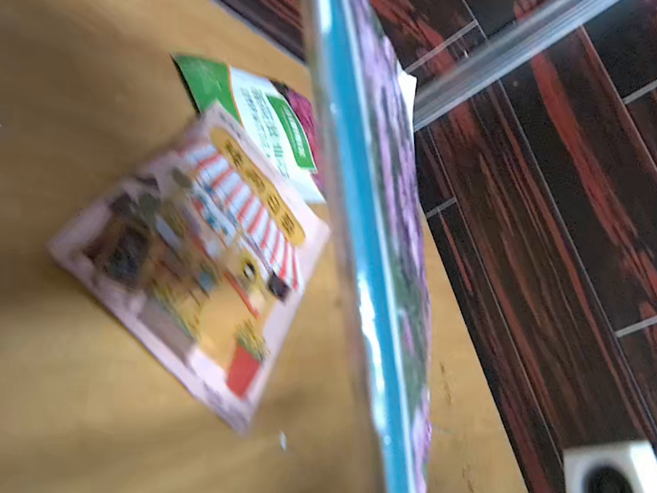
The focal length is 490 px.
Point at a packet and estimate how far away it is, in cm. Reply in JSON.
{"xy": [196, 246], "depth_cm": 26.0}
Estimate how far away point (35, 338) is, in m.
0.174
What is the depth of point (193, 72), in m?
0.317
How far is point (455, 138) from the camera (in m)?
0.662
